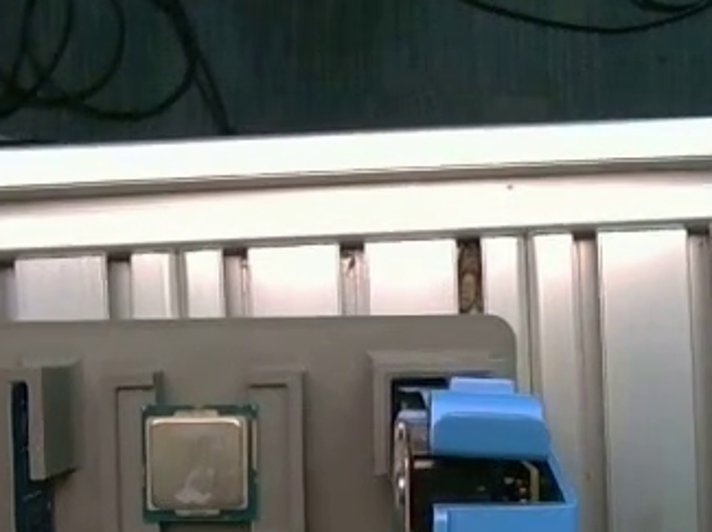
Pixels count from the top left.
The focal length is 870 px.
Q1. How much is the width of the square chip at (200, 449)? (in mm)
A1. 35 millimetres

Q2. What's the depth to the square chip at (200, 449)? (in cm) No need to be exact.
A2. 28 centimetres

